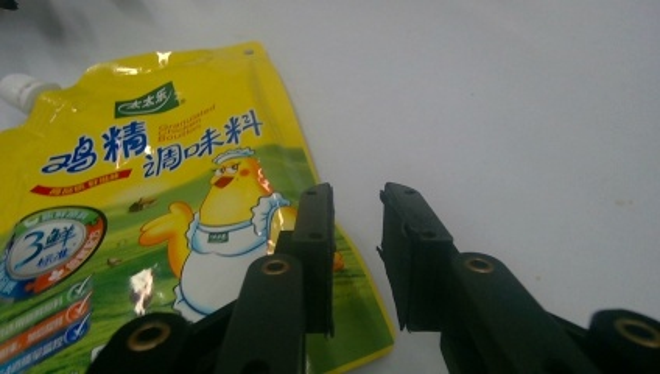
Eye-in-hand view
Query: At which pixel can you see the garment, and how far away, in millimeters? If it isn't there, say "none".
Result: none
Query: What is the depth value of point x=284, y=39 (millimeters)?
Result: 239 mm
